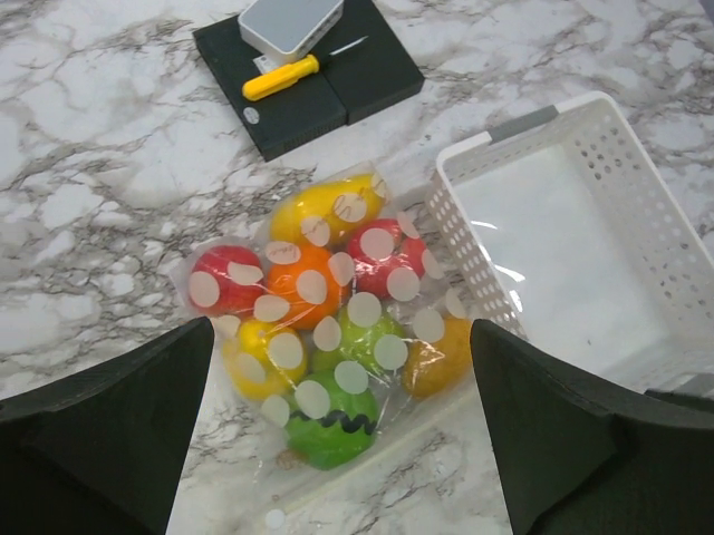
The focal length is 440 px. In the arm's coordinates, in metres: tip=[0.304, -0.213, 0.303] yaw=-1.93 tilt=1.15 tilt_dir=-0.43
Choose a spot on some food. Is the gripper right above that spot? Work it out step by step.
Food: pixel (266, 357)
Where the gripper would land: (314, 365)
Gap right in the image ≈ -0.038 m
Gap up in the image ≈ 0.006 m
Image right, in the arm's axes = (cos(yaw), sin(yaw)) = (cos(-1.93), sin(-1.93)) = (-0.352, -0.936)
Image up, in the arm's axes = (-sin(yaw), cos(yaw)) = (0.936, -0.352)
Move = gap right × image right + gap up × image up = -0.038 × (-0.352, -0.936) + 0.006 × (0.936, -0.352) = (0.019, 0.033) m
Goal = tip + move = (0.304, -0.213) + (0.019, 0.033) = (0.323, -0.180) m
Length of the move = √(0.019² + 0.033²) = 0.038 m
Lined up (within 0.02 m)? 0.038 ≥ 0.02, so no
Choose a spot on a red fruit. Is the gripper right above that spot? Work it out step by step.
Red fruit: pixel (227, 275)
Where the gripper would land: (314, 365)
Gap right in the image ≈ -0.072 m
Gap up in the image ≈ 0.070 m
Image right, in the arm's axes = (cos(yaw), sin(yaw)) = (cos(-1.93), sin(-1.93)) = (-0.352, -0.936)
Image up, in the arm's axes = (-sin(yaw), cos(yaw)) = (0.936, -0.352)
Move = gap right × image right + gap up × image up = -0.072 × (-0.352, -0.936) + 0.070 × (0.936, -0.352) = (0.091, 0.043) m
Goal = tip + move = (0.304, -0.213) + (0.091, 0.043) = (0.395, -0.170) m
Length of the move = √(0.091² + 0.043²) = 0.101 m
Lined up (within 0.02 m)? 0.101 ≥ 0.02, so no
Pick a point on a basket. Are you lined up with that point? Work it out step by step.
Basket: pixel (576, 250)
Where the gripper would land: (314, 365)
Gap right in the image ≈ 0.290 m
Gap up in the image ≈ 0.130 m
Image right, in the arm's axes = (cos(yaw), sin(yaw)) = (cos(-1.93), sin(-1.93)) = (-0.352, -0.936)
Image up, in the arm's axes = (-sin(yaw), cos(yaw)) = (0.936, -0.352)
Move = gap right × image right + gap up × image up = 0.290 × (-0.352, -0.936) + 0.130 × (0.936, -0.352) = (0.020, -0.317) m
Goal = tip + move = (0.304, -0.213) + (0.020, -0.317) = (0.324, -0.530) m
Length of the move = √(0.020² + (-0.317)²) = 0.318 m
Lined up (within 0.02 m)? 0.318 ≥ 0.02, so no
